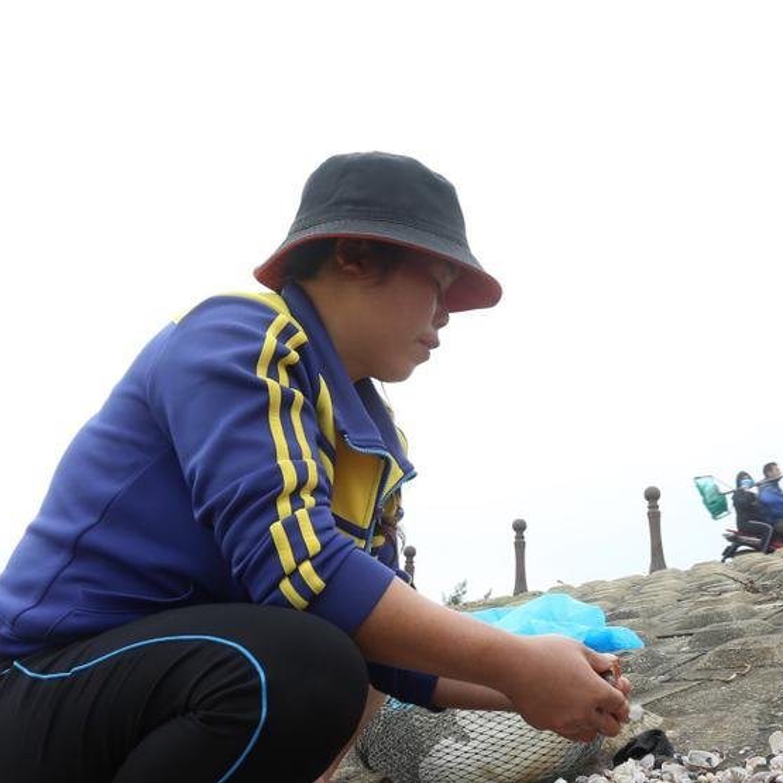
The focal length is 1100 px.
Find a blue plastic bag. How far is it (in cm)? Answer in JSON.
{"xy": [562, 622], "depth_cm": 176.4}
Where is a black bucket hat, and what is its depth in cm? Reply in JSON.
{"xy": [385, 217], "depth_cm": 131.5}
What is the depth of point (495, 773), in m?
1.696
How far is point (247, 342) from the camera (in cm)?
119.4
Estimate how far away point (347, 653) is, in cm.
114.9
